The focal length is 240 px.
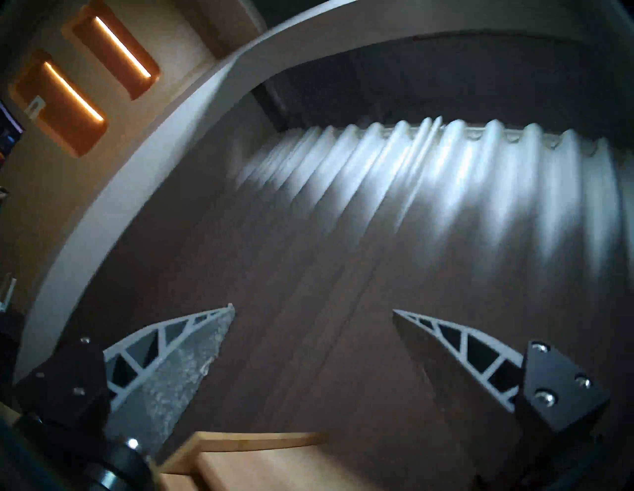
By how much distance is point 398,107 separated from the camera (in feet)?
11.530

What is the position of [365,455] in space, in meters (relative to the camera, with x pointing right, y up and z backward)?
(0.177, -0.716, -0.706)

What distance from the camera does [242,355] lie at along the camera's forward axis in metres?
1.138

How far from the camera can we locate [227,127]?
2.178 m

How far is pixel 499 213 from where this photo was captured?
101.0cm

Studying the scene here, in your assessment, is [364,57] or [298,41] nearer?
[298,41]

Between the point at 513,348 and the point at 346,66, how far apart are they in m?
3.830

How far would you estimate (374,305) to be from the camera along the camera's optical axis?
1036 mm

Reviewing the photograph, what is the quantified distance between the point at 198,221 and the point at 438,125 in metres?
2.080

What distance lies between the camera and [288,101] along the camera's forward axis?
2312 mm

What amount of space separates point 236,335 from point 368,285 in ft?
2.362

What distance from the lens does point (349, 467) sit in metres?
0.700

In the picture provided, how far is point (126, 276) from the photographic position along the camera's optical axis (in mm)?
1856

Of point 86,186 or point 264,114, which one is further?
point 264,114

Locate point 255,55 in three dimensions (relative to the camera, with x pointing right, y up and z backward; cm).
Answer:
(-34.7, 113.3, -131.1)

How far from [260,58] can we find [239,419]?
192.0 cm

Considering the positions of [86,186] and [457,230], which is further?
[86,186]

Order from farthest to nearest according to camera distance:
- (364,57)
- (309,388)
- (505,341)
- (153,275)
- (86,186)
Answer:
(364,57), (153,275), (86,186), (309,388), (505,341)

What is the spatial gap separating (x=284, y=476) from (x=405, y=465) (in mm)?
696

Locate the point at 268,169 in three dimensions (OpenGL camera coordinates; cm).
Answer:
(-39.0, 63.8, -206.3)

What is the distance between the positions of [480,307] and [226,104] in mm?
1667

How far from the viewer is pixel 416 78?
3.004 meters

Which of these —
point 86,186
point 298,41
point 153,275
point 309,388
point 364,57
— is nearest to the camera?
point 309,388
